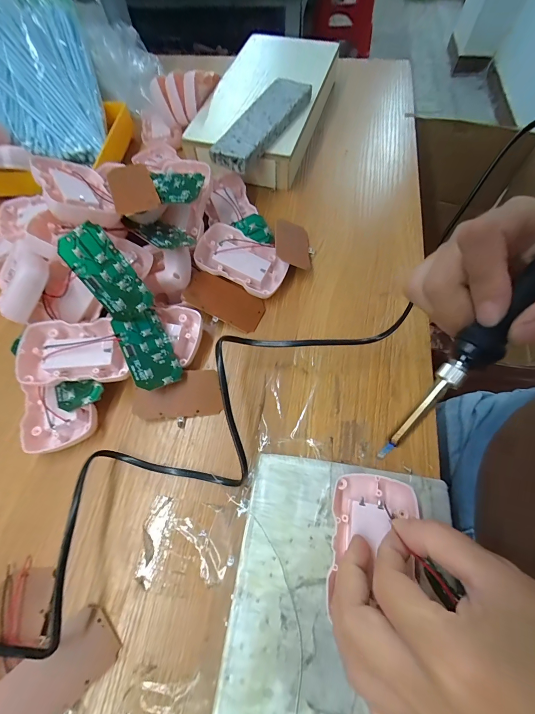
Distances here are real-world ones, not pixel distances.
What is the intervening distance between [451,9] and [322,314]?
186.2cm

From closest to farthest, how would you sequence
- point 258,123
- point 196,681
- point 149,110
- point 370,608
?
point 370,608 → point 196,681 → point 258,123 → point 149,110

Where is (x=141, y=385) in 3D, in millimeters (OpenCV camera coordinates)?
(-100, 22, 239)

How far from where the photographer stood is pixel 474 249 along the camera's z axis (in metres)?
0.145

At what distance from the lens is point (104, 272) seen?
239mm

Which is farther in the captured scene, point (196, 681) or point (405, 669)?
point (196, 681)

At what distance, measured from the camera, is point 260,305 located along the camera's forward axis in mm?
298

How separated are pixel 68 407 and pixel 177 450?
9.4 centimetres

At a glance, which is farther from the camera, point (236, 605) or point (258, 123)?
point (258, 123)

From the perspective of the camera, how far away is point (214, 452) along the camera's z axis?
0.792ft

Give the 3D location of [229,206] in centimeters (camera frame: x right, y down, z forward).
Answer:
(-4.1, -16.3, 33.0)

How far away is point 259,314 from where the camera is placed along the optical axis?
0.295 meters

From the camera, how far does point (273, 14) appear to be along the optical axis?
0.695 meters

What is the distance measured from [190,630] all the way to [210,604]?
0.059ft

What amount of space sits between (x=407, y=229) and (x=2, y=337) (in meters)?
0.442

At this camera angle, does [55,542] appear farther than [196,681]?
Yes

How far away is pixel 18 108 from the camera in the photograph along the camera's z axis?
35.9 cm

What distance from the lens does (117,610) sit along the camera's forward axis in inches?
7.90

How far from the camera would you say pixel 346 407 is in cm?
25.5

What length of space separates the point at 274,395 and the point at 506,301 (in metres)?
0.170

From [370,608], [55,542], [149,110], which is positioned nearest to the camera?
[370,608]

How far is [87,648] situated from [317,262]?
0.352 metres

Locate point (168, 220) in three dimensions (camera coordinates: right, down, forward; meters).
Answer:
(-0.101, -0.139, 0.310)
